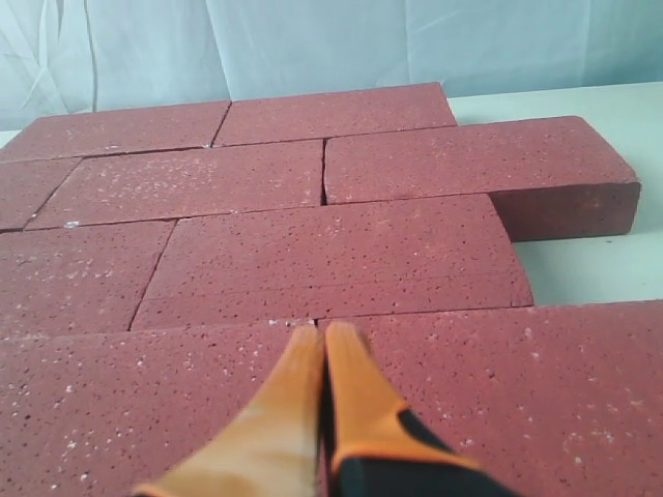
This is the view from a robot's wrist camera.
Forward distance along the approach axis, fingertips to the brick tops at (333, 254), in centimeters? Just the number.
21.1

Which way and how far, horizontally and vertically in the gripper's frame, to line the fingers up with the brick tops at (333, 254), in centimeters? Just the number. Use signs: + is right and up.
[0.5, -6.4]

